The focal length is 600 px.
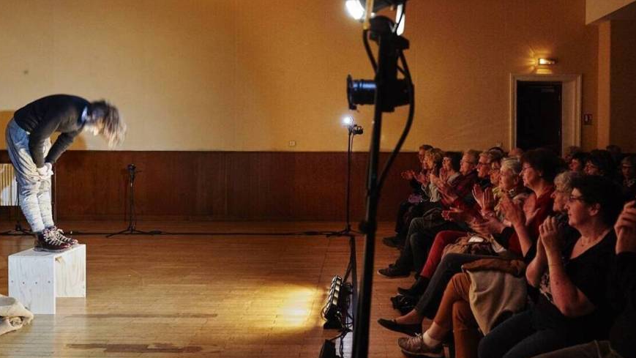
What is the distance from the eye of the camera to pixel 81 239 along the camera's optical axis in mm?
6951

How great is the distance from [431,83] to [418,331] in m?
5.65

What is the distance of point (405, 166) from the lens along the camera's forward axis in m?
8.50

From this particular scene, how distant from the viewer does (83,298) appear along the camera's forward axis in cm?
427

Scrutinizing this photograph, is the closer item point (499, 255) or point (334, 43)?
point (499, 255)

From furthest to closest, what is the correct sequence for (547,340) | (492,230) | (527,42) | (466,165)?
(527,42), (466,165), (492,230), (547,340)

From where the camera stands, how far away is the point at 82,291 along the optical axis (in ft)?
14.1

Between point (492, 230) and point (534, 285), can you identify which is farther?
point (492, 230)

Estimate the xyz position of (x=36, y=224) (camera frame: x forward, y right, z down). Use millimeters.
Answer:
(4125, -1938, 312)

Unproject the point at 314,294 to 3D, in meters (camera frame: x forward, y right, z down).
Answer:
(4.38, -0.03, 0.84)

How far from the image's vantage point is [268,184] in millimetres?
8661

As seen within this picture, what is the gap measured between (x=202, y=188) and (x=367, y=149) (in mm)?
2445

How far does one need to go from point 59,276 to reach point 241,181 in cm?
461

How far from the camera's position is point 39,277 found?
3913 millimetres

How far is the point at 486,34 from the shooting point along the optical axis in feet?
27.7

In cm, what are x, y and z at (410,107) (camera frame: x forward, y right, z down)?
(141, 22, -17)

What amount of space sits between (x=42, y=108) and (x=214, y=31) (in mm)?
4702

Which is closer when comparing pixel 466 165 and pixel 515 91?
pixel 466 165

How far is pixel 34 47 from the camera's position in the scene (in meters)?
8.50

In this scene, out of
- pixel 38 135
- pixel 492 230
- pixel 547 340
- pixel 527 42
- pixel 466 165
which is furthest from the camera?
pixel 527 42

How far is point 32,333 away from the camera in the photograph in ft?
11.5

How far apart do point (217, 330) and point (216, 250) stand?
9.13 feet

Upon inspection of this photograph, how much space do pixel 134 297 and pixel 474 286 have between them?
2.65m
